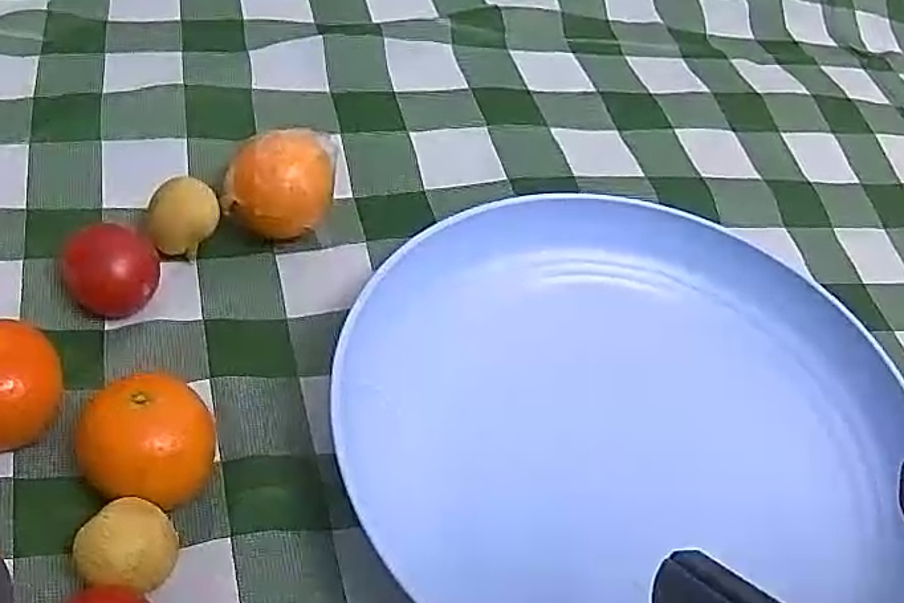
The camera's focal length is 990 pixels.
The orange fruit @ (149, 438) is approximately 39 millimetres in width.
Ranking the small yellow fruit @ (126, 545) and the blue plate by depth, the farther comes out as the blue plate.
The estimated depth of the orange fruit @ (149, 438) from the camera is 261 millimetres.
